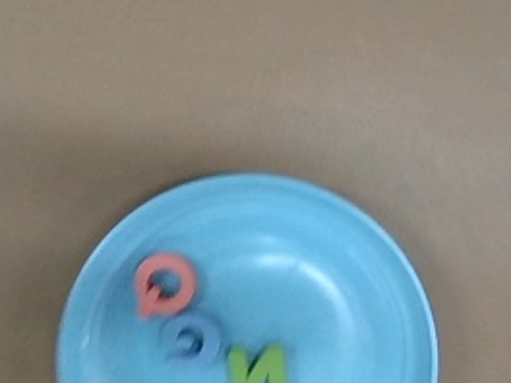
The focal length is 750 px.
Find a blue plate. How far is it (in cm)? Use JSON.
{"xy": [302, 277], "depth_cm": 40.7}
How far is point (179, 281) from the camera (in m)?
0.41
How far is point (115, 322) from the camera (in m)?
0.40
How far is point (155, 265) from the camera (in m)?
0.40
